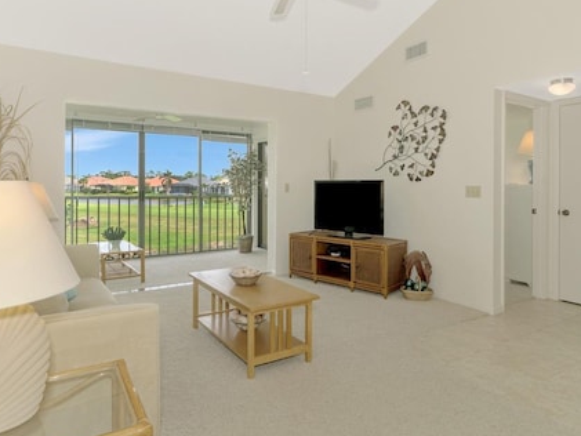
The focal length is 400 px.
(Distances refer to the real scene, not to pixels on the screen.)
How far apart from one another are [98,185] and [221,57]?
341 centimetres

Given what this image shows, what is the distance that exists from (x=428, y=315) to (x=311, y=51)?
10.5ft

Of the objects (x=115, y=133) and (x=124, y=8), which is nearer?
(x=124, y=8)

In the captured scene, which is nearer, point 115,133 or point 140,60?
point 140,60

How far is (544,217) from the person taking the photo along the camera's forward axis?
445cm

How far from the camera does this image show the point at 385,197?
5.01 meters

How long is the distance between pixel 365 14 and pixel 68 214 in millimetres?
5233

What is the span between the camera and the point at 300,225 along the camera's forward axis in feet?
18.4

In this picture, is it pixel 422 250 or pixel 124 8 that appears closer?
pixel 124 8

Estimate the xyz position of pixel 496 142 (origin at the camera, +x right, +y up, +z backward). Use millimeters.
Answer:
(1965, 727, -3812)

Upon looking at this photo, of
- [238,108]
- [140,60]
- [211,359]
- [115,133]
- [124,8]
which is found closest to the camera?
[211,359]

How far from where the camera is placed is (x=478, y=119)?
390 cm

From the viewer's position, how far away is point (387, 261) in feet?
14.5

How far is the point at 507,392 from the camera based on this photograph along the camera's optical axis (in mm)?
2487

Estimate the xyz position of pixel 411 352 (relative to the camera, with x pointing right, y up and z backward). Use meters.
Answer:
(0.89, -0.98, -3.04)

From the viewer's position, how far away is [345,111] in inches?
219

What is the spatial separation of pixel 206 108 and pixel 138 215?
292 cm

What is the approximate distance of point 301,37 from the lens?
4473 millimetres

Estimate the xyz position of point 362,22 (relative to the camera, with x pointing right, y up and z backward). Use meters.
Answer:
(0.80, 2.19, -4.36)

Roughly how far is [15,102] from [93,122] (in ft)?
8.81

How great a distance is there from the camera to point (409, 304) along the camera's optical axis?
4226mm

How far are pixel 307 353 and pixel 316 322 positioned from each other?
2.63 feet

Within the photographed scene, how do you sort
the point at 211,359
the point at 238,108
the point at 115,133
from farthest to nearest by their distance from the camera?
the point at 115,133
the point at 238,108
the point at 211,359
